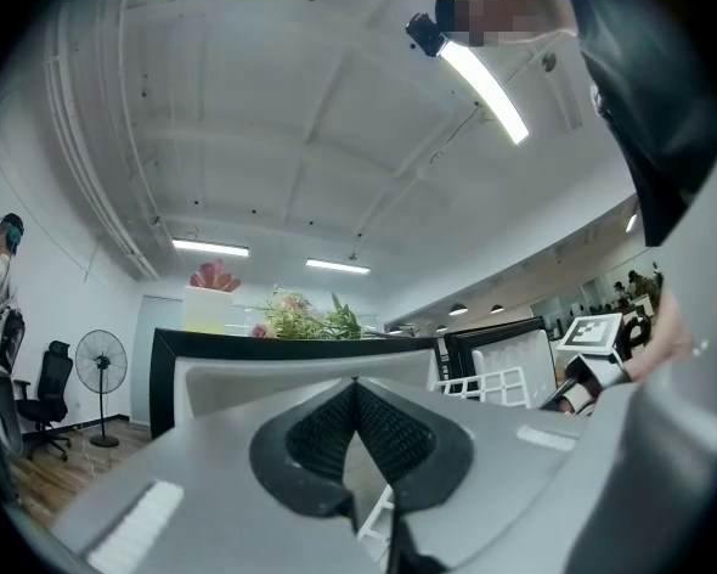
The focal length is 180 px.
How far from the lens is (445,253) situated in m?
4.104

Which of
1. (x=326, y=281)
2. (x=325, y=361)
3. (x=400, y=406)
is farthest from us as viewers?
(x=326, y=281)

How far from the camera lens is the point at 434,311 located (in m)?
5.060

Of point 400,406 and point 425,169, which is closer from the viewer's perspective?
point 400,406

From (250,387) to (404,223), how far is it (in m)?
4.215

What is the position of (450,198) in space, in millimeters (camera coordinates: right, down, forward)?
(1859, -1808, 3305)

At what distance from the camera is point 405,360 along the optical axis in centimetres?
27.9

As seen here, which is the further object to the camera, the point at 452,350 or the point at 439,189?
the point at 439,189

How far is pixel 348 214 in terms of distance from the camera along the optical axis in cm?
360.3

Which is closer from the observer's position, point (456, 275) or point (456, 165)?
point (456, 165)

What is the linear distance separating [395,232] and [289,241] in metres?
2.426

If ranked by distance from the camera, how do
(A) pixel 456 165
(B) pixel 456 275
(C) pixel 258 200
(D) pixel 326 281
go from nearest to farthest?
(A) pixel 456 165 → (C) pixel 258 200 → (B) pixel 456 275 → (D) pixel 326 281

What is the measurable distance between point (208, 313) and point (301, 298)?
0.169 m

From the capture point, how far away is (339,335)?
29.1cm

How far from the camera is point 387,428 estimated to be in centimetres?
7.3

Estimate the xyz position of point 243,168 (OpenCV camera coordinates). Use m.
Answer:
(-1.788, -1.862, 2.311)

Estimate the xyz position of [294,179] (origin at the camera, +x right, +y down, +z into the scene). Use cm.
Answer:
(-105.2, -178.3, 270.4)

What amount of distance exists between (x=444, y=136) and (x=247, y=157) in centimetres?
295.3

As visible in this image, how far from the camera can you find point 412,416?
60 mm

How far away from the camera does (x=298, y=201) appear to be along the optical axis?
3.119 m

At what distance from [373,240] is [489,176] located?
278.1 cm

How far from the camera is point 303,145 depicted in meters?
2.204

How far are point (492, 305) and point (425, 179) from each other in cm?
374.1
